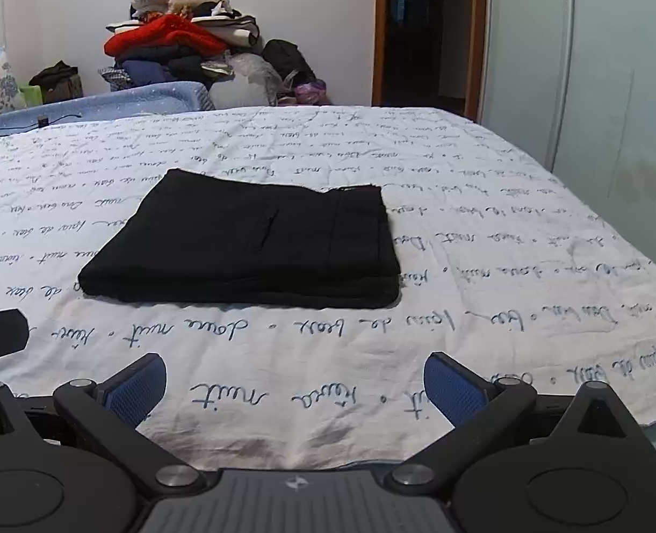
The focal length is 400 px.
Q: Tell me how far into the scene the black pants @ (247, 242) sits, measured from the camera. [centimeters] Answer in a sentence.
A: Relative to the camera, the black pants @ (247, 242) sits at a depth of 34.5 centimeters.
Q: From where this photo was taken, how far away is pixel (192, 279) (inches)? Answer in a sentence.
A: Pixel (192, 279) sits 11.9 inches from the camera.
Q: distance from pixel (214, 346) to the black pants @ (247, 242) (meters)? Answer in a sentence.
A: A string stretched from pixel (214, 346) to the black pants @ (247, 242) would measure 0.115 meters.
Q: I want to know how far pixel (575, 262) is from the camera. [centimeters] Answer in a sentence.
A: Along the camera's viewing axis, pixel (575, 262) is 36.1 centimeters out.
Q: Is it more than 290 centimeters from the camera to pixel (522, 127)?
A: No
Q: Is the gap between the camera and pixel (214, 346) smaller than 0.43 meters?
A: Yes
